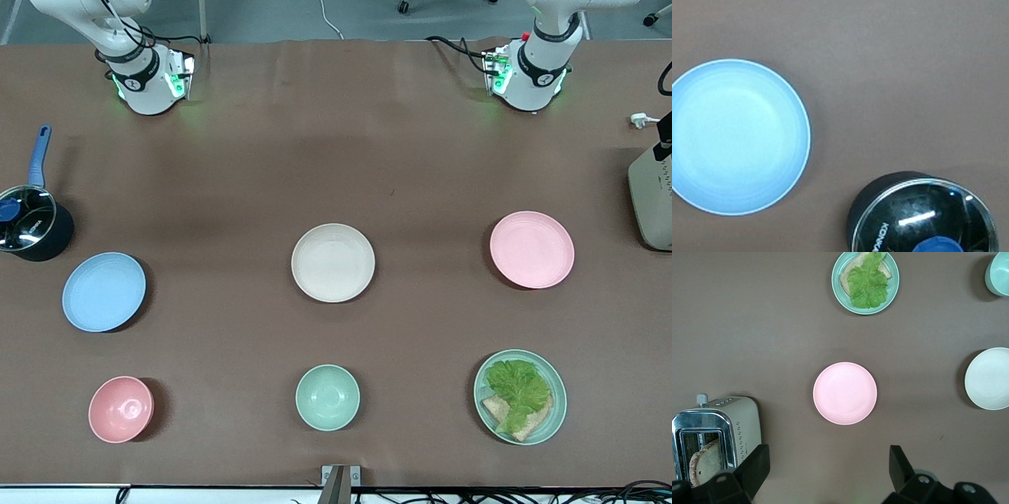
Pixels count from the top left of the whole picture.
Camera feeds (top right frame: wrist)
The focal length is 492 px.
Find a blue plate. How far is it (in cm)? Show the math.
Position in the image: (731, 135)
Edge pixels: (731, 60), (731, 215)
Span in pixels = 215 − 60 = 155 px
Physical span ≈ 19.8 cm
Distance = focal length × physical span / span in pixels = 492 × 19.8 / 155 = 62.8 cm
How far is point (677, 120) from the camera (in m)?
0.628
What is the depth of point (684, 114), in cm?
62.9
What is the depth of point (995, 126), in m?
0.643
